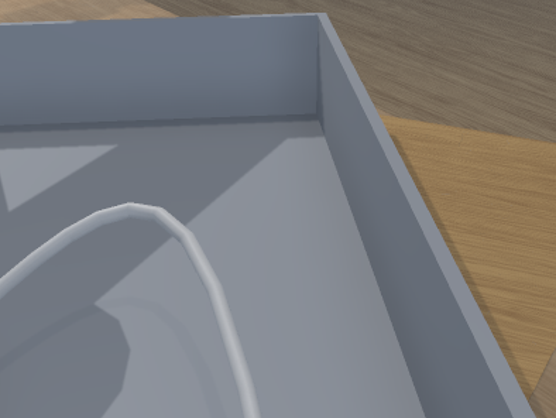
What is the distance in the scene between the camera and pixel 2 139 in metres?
0.701

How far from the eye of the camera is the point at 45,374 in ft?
1.449

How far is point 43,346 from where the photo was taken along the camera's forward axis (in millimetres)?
462

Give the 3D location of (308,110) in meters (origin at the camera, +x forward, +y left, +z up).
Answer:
(0.742, -0.022, 0.071)

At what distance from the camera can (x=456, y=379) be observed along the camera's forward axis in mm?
360

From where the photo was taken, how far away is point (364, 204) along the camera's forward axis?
544 millimetres

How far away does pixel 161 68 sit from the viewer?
71.9 centimetres

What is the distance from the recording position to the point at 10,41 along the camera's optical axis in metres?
0.701

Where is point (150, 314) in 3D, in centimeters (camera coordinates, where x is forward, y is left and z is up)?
(48.8, 6.1, -5.1)

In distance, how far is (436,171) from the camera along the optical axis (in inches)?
25.68

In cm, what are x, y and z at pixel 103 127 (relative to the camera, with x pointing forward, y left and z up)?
(72.0, 12.3, 5.7)

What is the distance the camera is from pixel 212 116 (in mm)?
737
